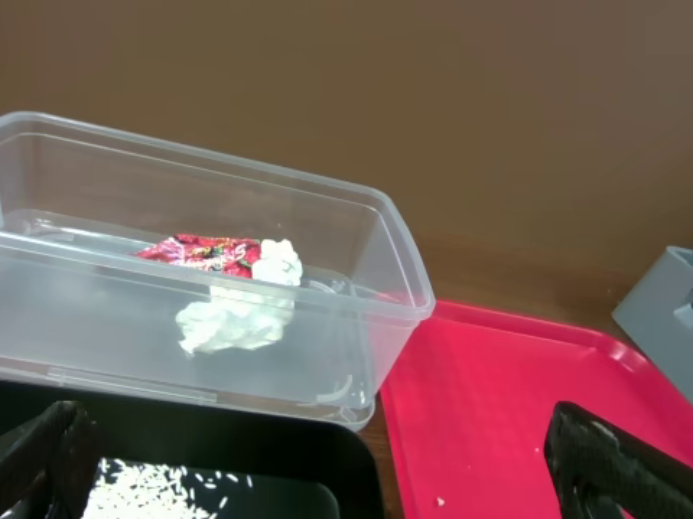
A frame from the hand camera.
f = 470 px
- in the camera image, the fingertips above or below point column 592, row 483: above
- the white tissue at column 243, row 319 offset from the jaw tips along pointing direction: 5.9 in
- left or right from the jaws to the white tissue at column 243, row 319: left
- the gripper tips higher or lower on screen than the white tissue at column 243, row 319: lower
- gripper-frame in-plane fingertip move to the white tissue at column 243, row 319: 1.8 in to the left, 2.8 in down
